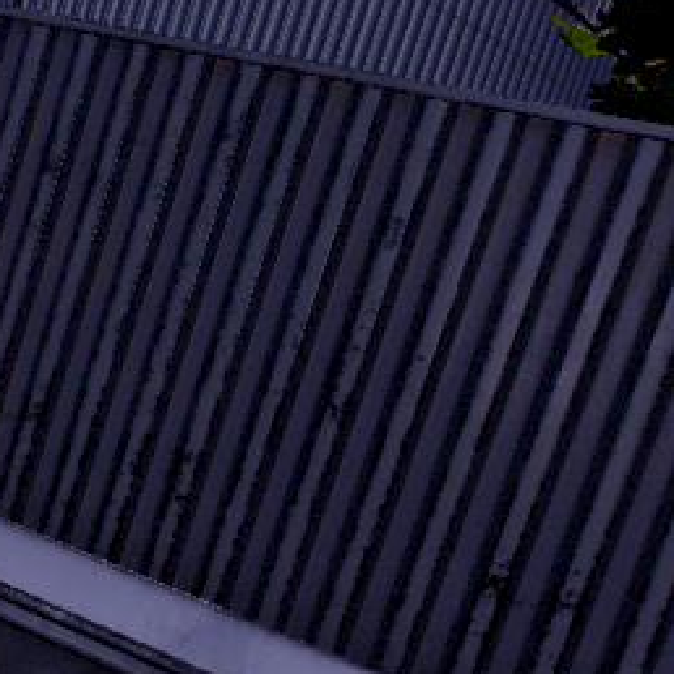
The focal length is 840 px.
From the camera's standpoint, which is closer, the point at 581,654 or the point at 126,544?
the point at 581,654

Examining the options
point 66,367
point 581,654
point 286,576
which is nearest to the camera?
point 581,654

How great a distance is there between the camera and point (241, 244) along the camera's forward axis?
3.83 meters

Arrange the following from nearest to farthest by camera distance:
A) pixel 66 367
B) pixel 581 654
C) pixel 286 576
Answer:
pixel 581 654 < pixel 286 576 < pixel 66 367

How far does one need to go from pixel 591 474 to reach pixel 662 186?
113 cm

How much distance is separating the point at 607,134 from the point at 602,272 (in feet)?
1.81

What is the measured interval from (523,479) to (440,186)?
1259 mm

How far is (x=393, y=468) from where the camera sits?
11.6 feet

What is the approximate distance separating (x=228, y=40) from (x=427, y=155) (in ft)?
24.9

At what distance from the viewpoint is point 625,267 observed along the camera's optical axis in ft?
11.5

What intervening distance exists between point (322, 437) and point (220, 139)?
4.66ft

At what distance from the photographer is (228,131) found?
12.8 ft

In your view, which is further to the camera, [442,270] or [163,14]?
[163,14]

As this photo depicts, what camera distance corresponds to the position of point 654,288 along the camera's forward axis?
3502 millimetres

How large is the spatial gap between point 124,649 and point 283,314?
5.32 feet

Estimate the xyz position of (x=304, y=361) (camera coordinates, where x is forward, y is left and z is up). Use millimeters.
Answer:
(3694, 158, -126)

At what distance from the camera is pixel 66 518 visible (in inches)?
148

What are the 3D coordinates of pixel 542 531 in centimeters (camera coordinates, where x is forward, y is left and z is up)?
(341, -80, -80)

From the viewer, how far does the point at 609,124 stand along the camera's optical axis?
11.8 ft

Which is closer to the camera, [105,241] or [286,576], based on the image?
[286,576]

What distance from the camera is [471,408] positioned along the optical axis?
11.5 ft

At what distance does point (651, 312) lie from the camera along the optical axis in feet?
11.4

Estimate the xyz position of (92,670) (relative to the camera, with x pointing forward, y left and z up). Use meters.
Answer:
(3.52, 1.11, -1.52)
